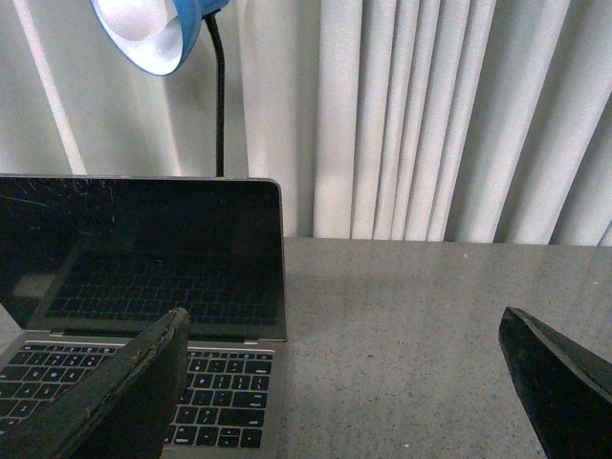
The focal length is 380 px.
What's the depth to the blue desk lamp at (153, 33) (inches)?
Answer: approximately 13.8 in
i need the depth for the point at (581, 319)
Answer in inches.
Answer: approximately 18.4 in
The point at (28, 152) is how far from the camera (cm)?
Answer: approximately 59.8 cm
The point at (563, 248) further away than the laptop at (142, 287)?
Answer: yes
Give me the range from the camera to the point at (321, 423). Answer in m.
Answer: approximately 0.348 m
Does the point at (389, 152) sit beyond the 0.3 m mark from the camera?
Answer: yes
